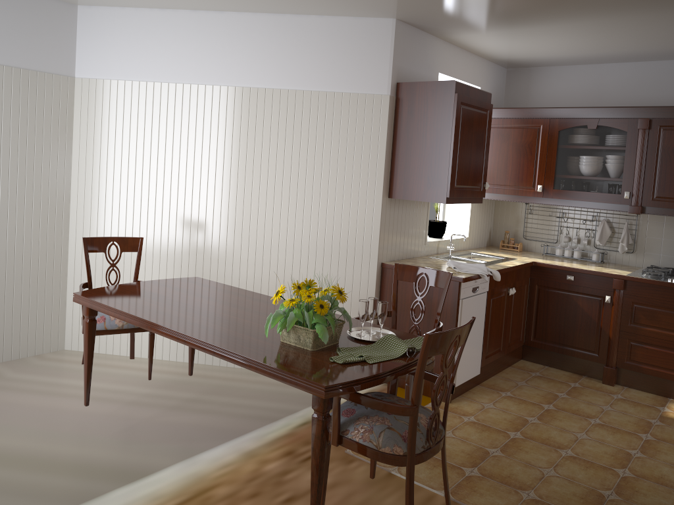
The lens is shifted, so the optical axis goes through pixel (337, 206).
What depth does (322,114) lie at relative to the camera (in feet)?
12.8

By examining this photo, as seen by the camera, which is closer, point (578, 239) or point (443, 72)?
point (443, 72)

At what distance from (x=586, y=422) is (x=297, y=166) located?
95.4 inches

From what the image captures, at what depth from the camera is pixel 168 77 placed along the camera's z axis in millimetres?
4021

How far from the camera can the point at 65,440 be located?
2898 mm

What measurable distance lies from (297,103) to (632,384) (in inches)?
122

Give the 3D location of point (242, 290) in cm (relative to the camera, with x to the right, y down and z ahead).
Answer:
(-50, 45, 308)

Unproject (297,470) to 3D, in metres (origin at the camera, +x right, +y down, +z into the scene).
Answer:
(-0.19, 1.26, 2.76)

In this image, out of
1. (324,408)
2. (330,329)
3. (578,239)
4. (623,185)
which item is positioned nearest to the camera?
(324,408)

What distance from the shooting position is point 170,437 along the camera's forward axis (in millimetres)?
2998

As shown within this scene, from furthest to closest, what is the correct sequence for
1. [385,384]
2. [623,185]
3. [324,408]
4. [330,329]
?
[623,185]
[385,384]
[330,329]
[324,408]

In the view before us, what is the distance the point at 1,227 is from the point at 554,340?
4032 mm

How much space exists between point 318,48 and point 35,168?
208cm

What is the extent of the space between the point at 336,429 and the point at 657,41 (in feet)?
11.4

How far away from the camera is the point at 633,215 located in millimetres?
4670

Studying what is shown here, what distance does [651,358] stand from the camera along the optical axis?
13.4 ft

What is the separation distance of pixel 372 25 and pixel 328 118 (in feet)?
2.22

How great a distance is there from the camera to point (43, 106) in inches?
155

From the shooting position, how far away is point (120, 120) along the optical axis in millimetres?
4065

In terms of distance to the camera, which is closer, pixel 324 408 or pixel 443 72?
pixel 324 408

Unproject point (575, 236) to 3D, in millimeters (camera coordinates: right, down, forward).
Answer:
(2016, 257, 4916)

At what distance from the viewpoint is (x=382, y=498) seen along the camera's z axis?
2572 mm

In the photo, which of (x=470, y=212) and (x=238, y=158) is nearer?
(x=238, y=158)
